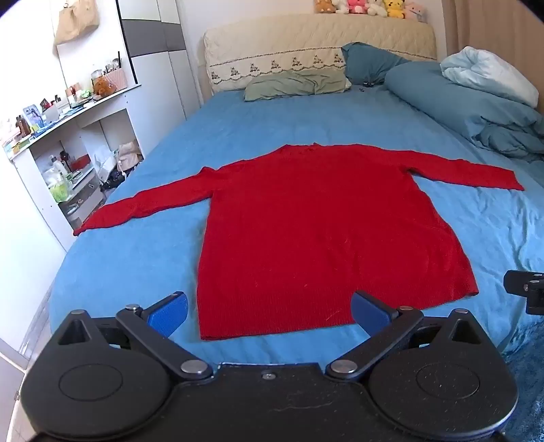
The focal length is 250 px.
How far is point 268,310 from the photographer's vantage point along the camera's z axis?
34.7 cm

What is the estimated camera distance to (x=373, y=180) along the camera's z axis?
523mm

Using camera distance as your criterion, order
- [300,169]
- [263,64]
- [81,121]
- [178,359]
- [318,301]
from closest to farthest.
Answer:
[178,359] < [318,301] < [300,169] < [81,121] < [263,64]

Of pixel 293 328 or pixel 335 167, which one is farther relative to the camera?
pixel 335 167

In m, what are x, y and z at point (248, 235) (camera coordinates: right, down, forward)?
(-0.041, -0.005, 0.458)

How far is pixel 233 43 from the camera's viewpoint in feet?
4.705

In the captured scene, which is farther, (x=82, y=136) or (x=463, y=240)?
(x=82, y=136)

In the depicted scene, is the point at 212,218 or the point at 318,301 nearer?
the point at 318,301

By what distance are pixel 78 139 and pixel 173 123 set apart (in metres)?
0.606

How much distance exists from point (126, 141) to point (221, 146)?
70.3 centimetres

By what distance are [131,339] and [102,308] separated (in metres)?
0.394

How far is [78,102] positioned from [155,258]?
1.110 metres

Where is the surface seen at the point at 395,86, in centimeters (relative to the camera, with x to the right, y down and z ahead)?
(66.5, -80.9, 104.6)

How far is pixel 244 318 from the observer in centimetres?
34.2

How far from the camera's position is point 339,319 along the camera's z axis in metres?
0.320

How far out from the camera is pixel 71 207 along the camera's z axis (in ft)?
3.093

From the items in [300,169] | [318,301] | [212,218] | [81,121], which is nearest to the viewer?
[318,301]

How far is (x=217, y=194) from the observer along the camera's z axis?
57.0cm

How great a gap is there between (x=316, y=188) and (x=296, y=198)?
0.172 ft

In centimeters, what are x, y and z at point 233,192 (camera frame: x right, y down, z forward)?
(-8.7, -10.5, 56.9)

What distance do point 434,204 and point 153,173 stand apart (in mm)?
770

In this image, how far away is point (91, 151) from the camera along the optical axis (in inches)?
41.21

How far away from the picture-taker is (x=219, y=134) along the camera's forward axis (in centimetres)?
90.7
